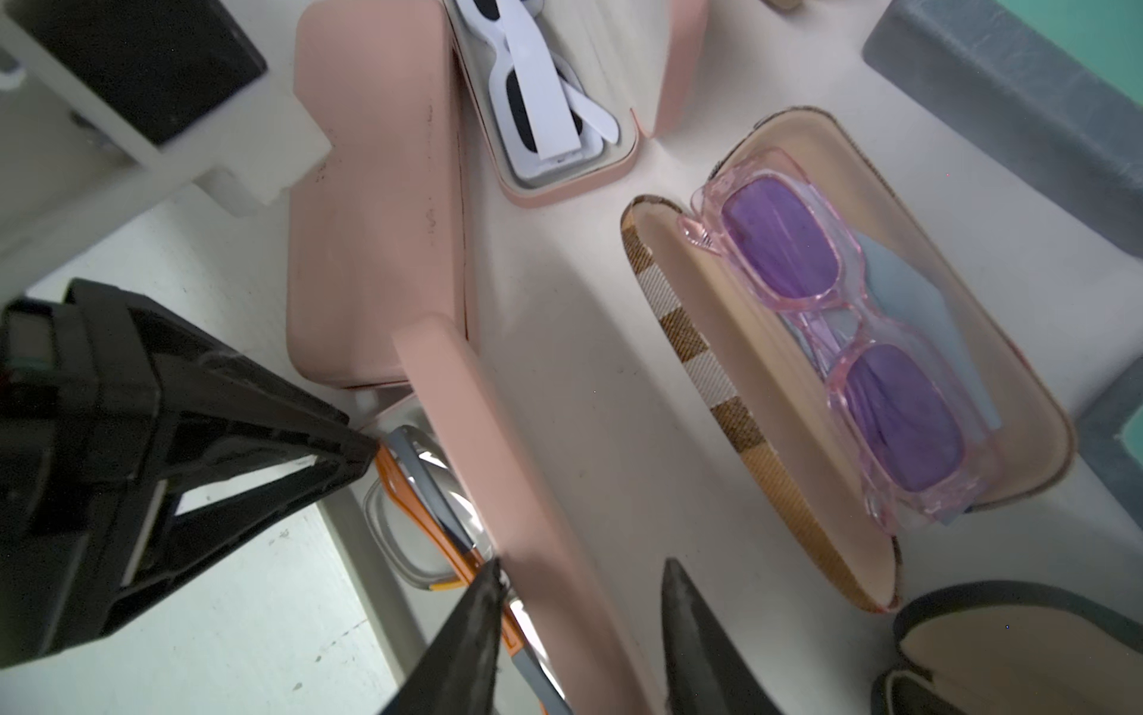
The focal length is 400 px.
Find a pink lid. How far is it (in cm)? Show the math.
Pixel: (525, 496)
Opposite edges: (492, 537), (557, 505)
Apparent size = √((557 − 492)² + (537 − 505)²) = 72 px
Real size ≈ 1.6 cm
Depth = focal length × real size / apparent size = 400 × 1.6 / 72 = 8.9 cm
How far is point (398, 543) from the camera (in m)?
0.172
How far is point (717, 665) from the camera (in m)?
0.064
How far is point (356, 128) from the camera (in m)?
0.174
